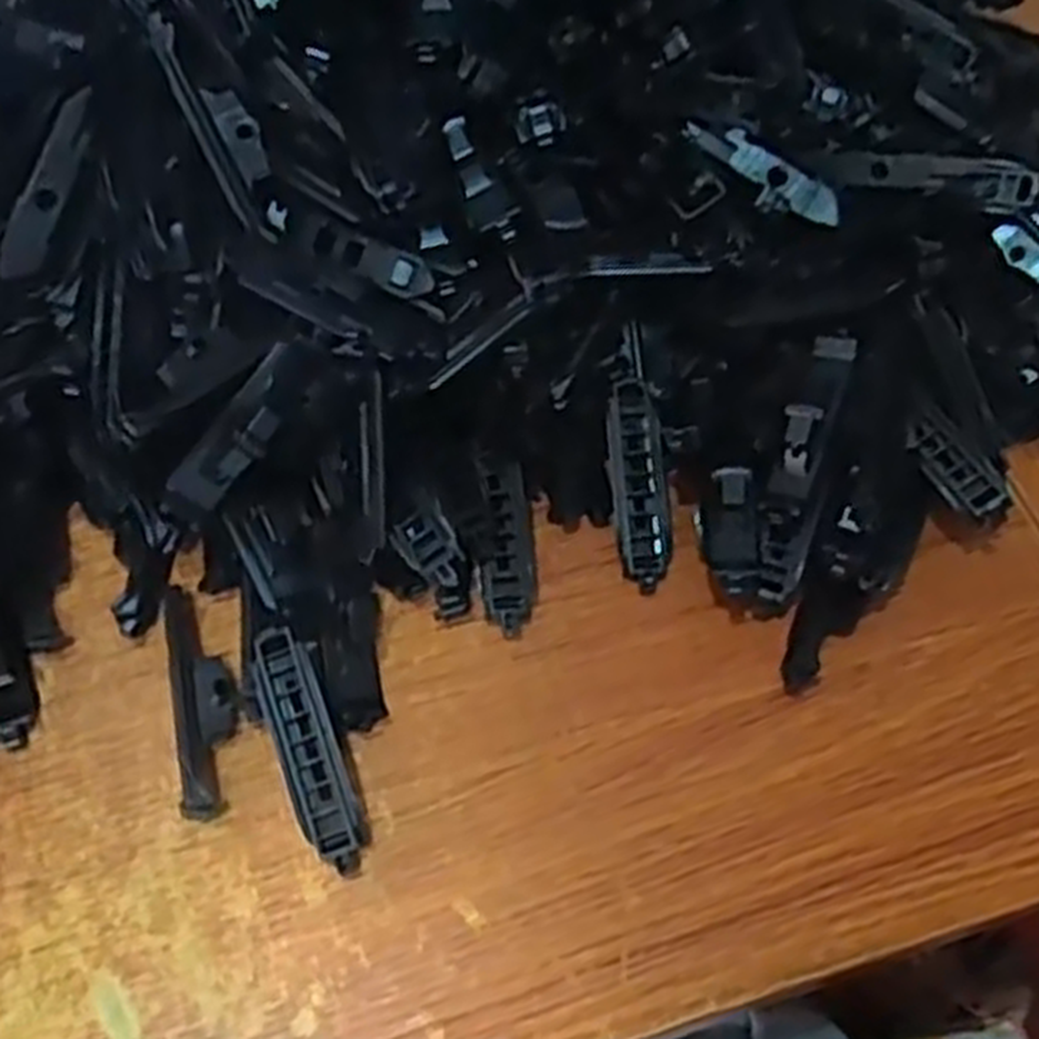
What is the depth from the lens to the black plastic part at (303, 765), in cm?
35.4
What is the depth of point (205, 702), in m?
0.362
